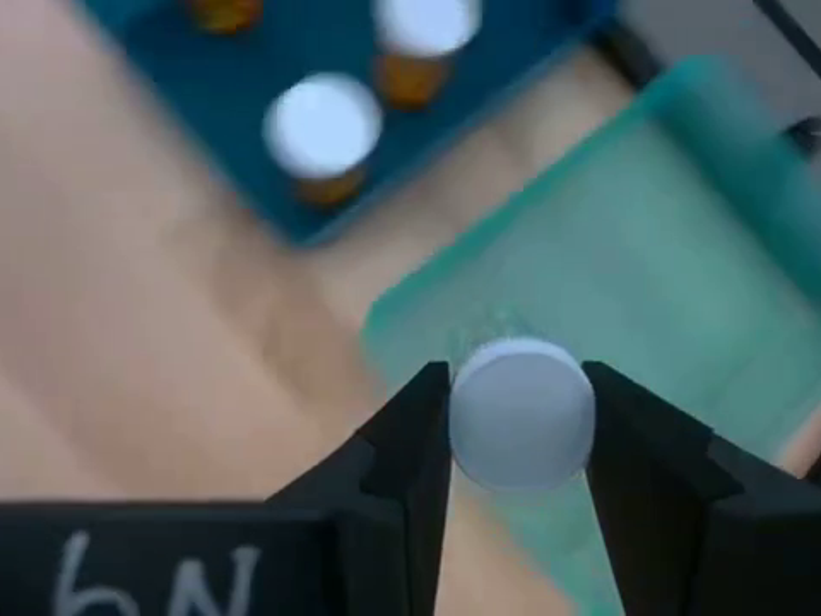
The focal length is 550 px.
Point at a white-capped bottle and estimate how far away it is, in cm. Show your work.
Location: (519, 413)
Edges: (522, 337), (522, 490)
Apparent span = 490 − 337 = 153 px
Physical span ≈ 2.6 cm
Distance = focal length × physical span ÷ apparent span = 550 × 2.6 ÷ 153 = 9.3 cm
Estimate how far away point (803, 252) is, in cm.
34.9
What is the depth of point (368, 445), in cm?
7.5
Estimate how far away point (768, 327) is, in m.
0.360
